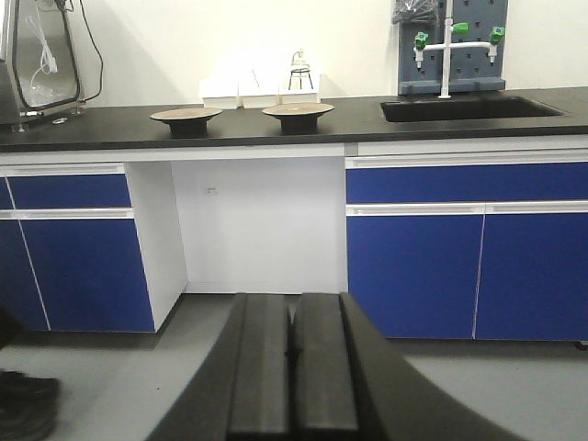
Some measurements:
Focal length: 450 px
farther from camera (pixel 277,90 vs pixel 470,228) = Pixel 277,90.
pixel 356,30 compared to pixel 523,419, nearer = Pixel 523,419.
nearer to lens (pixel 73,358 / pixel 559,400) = Pixel 559,400.
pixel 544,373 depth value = 1.4 meters.
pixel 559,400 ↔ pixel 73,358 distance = 1.6 meters.
